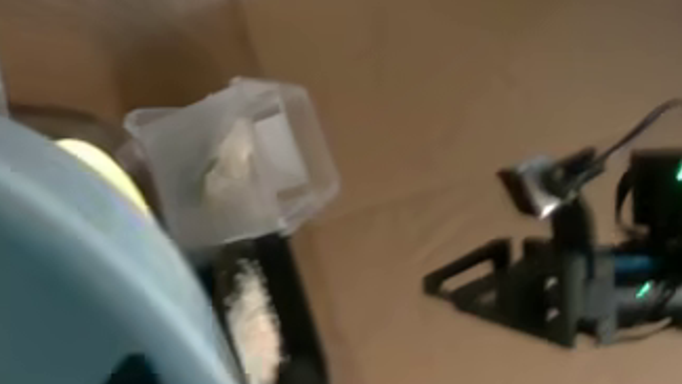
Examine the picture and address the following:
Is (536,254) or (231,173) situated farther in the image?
(231,173)

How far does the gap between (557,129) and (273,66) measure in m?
0.44

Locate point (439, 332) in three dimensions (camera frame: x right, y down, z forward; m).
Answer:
(0.146, 0.217, 1.122)

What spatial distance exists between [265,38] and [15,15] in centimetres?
71.7

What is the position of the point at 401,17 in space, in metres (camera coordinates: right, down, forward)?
(0.091, -0.273, 1.086)

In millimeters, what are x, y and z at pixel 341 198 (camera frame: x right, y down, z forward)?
(-5, 9, 1130)

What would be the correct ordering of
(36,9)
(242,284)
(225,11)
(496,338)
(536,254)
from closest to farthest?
(36,9) < (536,254) < (242,284) < (225,11) < (496,338)

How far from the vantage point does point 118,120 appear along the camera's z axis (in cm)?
53.6

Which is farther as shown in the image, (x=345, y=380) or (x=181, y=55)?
(x=345, y=380)

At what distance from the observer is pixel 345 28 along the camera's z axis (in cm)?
109.9

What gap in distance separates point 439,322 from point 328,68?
435 mm

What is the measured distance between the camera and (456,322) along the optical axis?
111.6 centimetres

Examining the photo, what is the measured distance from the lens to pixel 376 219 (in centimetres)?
112.6

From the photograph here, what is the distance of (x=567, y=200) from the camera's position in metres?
0.53

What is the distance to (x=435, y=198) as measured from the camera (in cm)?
111.0

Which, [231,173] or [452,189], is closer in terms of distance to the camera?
[231,173]

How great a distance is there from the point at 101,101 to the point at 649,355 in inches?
35.12

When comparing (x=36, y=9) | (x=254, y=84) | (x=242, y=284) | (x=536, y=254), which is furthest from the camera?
(x=242, y=284)

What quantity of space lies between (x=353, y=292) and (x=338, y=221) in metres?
0.12

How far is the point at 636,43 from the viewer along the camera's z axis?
3.438ft

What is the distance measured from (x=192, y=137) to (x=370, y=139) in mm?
591

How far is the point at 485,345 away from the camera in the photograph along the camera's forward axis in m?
1.11

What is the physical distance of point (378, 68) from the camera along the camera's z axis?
109.7 centimetres
